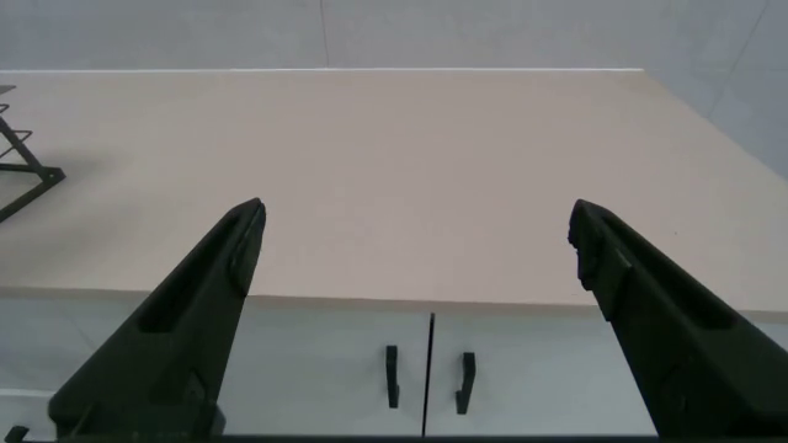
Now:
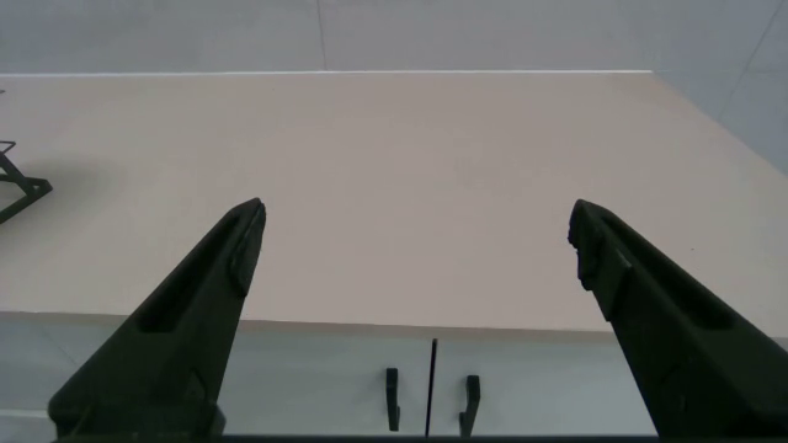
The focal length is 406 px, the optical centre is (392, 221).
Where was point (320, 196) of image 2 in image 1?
[323, 183]
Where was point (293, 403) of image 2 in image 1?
[296, 382]
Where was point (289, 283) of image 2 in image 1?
[295, 262]
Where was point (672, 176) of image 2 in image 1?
[659, 165]
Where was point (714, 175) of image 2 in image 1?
[699, 164]
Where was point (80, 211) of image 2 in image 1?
[94, 196]
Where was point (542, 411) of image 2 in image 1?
[535, 388]
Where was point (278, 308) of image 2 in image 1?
[284, 284]
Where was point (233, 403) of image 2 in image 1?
[238, 383]
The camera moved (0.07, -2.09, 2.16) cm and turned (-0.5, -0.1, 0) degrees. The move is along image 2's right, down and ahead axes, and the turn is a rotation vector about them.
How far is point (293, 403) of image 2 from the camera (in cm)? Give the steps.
Same point in image 1: (296, 382)
Lens distortion: small
With the camera's turn undone = (296, 382) rotated by (0.5, 0.1, 0) degrees = (297, 378)
Parallax in y = 378 - 403 = -25 px
Pixels from centre = 378 - 221 = 157 px
Depth = (focal length * move down - pixels from centre * move ahead) / parallax = (406 * (-2.09) - 157 * 2.16) / (-25) = (-848.54 - 339.12) / (-25) = -1187.66 / (-25) = 47.5 cm
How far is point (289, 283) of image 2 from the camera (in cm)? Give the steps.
Same point in image 1: (295, 262)
Lens distortion: small
With the camera's turn undone = (295, 262) rotated by (0.5, 0.1, 0) degrees = (296, 258)
Parallax in y = 258 - 283 = -25 px
Pixels from centre = 258 - 221 = 37 px
Depth = (focal length * move down - pixels from centre * move ahead) / parallax = (406 * (-2.09) - 37 * 2.16) / (-25) = (-848.54 - 79.92) / (-25) = -928.46 / (-25) = 37.1 cm
